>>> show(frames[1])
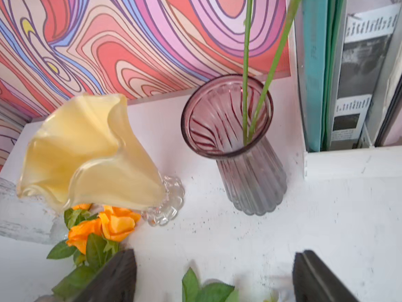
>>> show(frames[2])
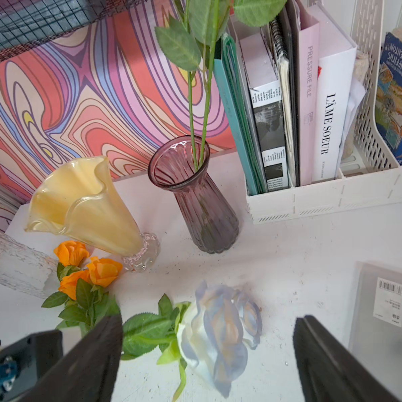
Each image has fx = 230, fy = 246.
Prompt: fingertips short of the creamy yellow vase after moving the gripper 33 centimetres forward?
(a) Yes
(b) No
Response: b

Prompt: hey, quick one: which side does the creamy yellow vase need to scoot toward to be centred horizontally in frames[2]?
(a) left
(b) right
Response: b

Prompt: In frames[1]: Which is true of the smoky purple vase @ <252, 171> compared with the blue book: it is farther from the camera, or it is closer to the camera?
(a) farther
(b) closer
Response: a

